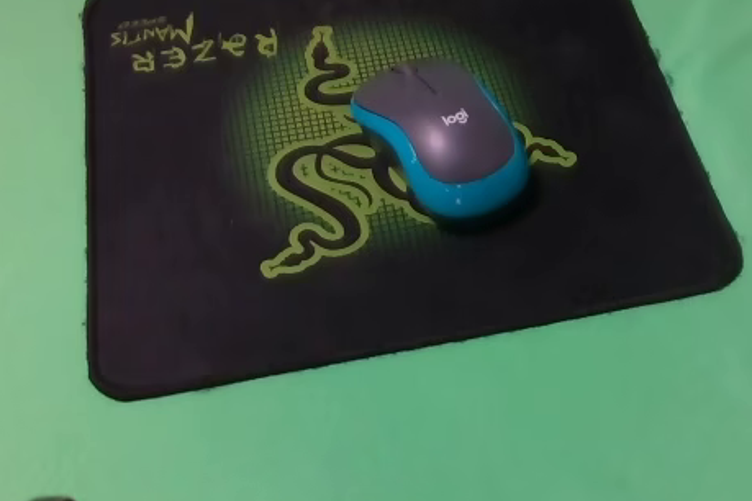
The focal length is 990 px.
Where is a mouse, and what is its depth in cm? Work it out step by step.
Position in the image: (453, 138)
Opposite edges: (402, 169), (495, 99)
Size in the image = sqrt((495 - 402)^2 + (169 - 99)^2) = 116 px
Actual size: about 5.1 cm
Distance = focal length * actual size / size in the image = 990 * 5.1 / 116 = 43.5 cm
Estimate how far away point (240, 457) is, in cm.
37.8
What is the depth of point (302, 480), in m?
0.373
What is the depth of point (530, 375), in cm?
39.8
